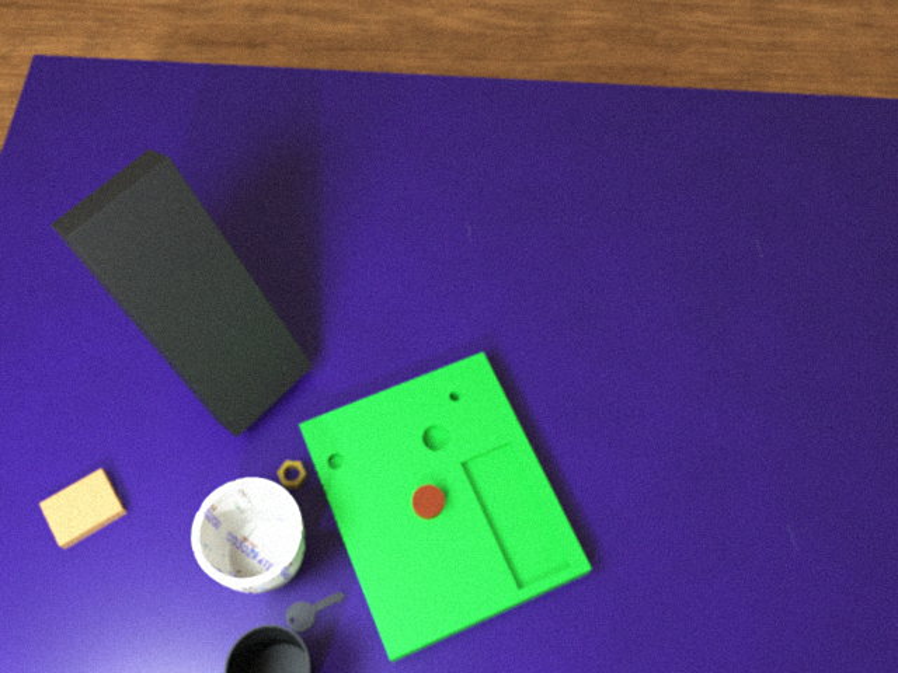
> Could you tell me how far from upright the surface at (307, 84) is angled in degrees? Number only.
90
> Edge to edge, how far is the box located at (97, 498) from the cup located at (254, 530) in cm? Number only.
8.0
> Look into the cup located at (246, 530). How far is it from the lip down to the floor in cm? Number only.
6.6
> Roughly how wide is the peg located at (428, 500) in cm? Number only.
2.4
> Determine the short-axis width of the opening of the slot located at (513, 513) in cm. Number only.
4.2
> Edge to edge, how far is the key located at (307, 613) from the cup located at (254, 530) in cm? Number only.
1.5
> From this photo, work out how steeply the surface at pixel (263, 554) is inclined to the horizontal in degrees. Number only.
0
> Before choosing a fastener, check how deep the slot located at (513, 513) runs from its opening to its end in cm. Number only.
0.7
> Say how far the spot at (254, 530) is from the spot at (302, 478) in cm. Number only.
5.2
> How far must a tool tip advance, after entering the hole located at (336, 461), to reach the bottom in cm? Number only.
0.9
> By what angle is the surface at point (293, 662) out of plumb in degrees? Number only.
90
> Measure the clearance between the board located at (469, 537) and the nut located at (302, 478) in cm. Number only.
0.9
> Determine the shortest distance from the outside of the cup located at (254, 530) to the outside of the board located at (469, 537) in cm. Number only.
2.6
